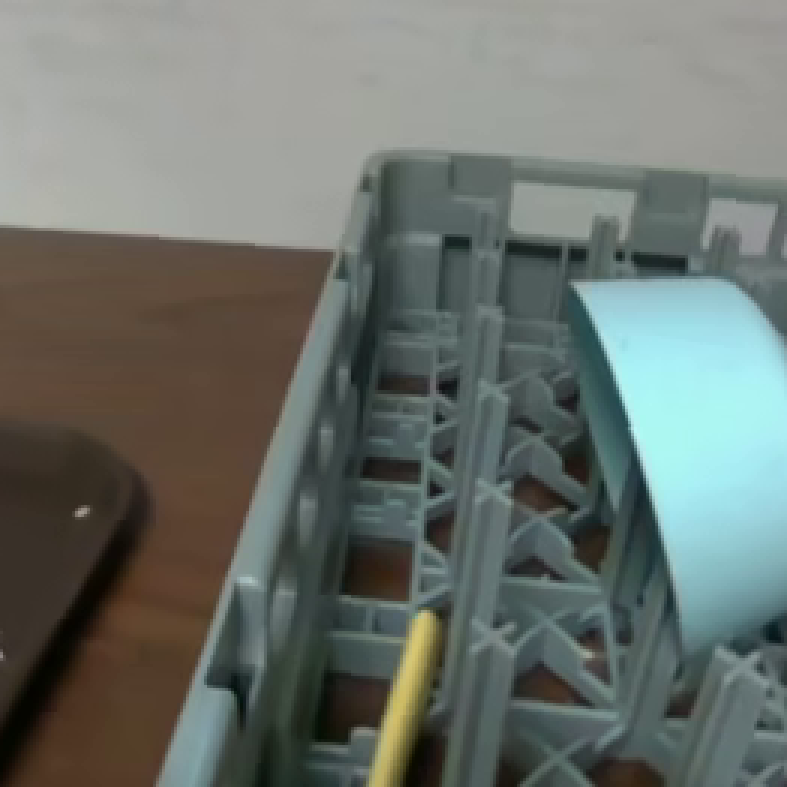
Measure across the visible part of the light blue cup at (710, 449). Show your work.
True size ≈ 9.8 cm
Opposite edges: (640, 280), (778, 613)
Apparent size = sqrt((778 - 640)^2 + (613 - 280)^2) = 360 px
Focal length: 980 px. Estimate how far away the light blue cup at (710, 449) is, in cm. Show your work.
Distance from the camera = focal length * true size / apparent size = 980 * 9.8 / 360 = 26.7 cm
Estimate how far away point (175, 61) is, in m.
0.57
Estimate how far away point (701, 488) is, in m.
0.24
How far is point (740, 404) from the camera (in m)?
0.25
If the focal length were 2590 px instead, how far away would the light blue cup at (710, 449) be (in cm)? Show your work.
Distance from the camera = focal length * true size / apparent size = 2590 * 9.8 / 360 = 70.5 cm
